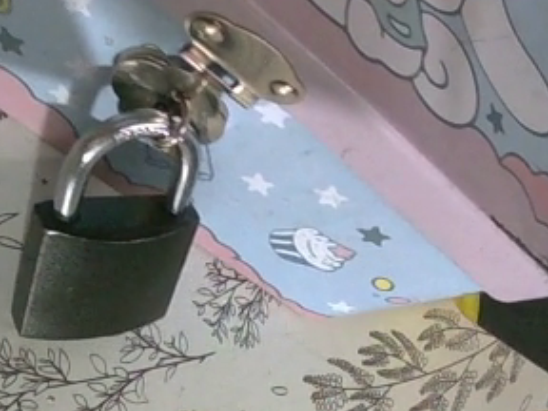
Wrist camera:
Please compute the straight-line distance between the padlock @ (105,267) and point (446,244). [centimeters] The distance separating the padlock @ (105,267) and point (446,244) is roughly 6.4 centimeters.
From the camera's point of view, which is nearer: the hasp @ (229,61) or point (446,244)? Comparing the hasp @ (229,61) and point (446,244), the smaller distance from the camera belongs to the hasp @ (229,61).
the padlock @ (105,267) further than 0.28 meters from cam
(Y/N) N.
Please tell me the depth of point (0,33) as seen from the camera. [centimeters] Looking through the camera, point (0,33) is about 13.3 centimeters away.
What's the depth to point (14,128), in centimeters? Point (14,128) sits 15.7 centimeters from the camera.
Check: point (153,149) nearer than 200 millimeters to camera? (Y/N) Y.
